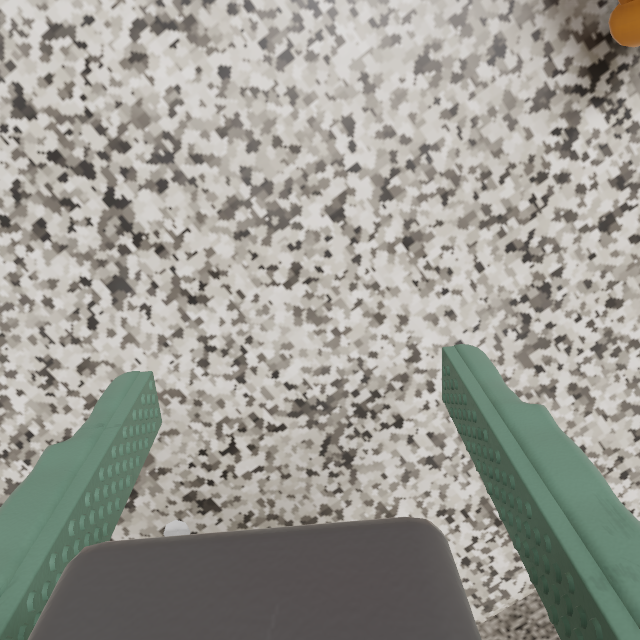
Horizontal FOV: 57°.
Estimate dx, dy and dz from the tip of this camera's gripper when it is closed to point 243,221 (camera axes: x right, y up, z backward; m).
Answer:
(-0.027, 0.061, -0.084)

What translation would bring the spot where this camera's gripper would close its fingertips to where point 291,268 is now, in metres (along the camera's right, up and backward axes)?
(-0.007, 0.041, -0.092)

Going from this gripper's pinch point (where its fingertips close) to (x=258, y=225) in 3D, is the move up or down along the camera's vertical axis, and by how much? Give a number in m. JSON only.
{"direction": "up", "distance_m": 0.059}

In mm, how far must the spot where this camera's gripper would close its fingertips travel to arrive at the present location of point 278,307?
101

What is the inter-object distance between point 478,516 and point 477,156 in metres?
0.180

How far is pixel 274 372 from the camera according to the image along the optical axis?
274 mm

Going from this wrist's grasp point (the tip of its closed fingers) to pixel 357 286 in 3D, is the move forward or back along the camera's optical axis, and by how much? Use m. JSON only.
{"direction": "forward", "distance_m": 0.095}

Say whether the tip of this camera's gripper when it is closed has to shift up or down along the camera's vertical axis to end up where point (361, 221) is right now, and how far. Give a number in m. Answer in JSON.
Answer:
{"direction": "up", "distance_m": 0.061}

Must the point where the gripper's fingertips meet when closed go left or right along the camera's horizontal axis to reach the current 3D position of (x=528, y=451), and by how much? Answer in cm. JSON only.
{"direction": "right", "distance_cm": 4.5}

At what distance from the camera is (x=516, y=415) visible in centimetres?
12.4

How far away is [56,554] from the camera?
0.098 m

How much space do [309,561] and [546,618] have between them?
164.0cm

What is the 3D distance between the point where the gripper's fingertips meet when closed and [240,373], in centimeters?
11.1

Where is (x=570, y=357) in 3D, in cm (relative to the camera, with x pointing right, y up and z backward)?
(11.9, -1.8, -27.8)

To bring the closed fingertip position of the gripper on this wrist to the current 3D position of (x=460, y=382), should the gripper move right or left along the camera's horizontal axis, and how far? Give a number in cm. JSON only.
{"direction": "right", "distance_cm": 4.1}

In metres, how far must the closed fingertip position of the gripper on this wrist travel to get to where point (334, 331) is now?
0.103

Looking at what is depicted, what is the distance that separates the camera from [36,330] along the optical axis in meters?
0.263

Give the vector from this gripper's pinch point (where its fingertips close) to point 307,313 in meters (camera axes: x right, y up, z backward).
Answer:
(0.000, 0.021, -0.098)

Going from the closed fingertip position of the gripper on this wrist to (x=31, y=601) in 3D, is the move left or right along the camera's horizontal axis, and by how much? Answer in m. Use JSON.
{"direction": "left", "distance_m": 0.038}

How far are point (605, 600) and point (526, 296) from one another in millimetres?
203
